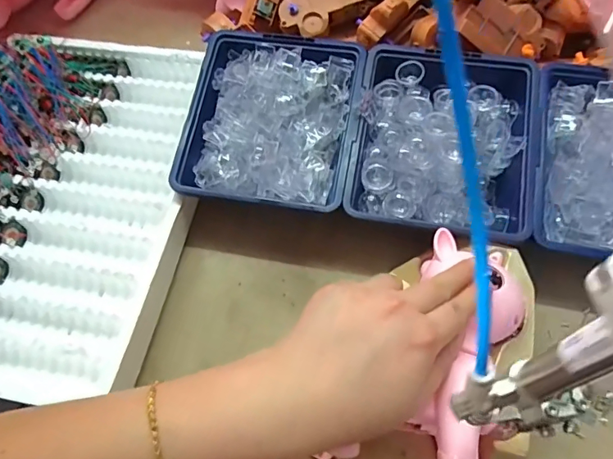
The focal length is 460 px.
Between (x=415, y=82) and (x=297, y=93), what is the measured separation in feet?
0.340

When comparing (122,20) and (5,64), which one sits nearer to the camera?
(5,64)

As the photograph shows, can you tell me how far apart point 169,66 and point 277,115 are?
0.490 feet

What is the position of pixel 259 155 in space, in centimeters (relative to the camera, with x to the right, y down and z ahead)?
(-4.0, -6.2, 38.7)

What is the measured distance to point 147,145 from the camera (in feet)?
1.442

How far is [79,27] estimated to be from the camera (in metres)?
0.569

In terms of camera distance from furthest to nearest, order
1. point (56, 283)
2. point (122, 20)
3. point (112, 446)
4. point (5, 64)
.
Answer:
point (122, 20)
point (5, 64)
point (56, 283)
point (112, 446)

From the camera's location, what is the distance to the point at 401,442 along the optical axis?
30.5 cm

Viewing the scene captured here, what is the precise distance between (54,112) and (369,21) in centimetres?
30.9

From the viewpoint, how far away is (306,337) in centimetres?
23.6

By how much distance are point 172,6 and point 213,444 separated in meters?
0.524

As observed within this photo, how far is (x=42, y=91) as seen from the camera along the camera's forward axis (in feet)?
1.436

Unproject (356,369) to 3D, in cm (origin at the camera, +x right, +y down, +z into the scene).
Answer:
(2.4, 6.9, 22.7)

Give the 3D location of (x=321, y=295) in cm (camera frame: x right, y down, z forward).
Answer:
(0.9, 3.7, 26.0)

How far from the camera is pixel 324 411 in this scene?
0.217 meters

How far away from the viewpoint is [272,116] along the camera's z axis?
40.5 cm

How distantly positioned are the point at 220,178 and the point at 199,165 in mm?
25

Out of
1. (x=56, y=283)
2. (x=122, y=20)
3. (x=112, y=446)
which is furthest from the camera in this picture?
(x=122, y=20)

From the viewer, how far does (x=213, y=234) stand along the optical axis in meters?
0.414

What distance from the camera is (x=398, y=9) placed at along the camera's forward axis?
0.428 meters

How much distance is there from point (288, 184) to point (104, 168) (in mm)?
179

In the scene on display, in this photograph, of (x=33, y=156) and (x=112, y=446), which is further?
(x=33, y=156)
